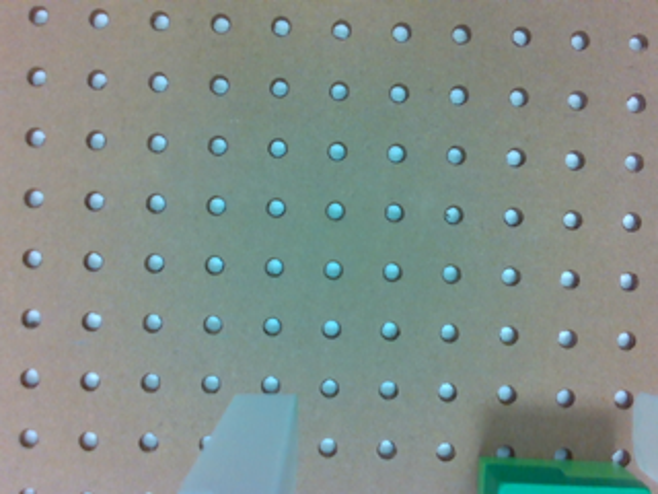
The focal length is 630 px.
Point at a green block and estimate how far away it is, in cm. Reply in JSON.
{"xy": [560, 476], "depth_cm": 25.3}
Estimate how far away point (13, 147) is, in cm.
26.7
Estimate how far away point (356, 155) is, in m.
0.270
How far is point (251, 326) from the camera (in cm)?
27.1
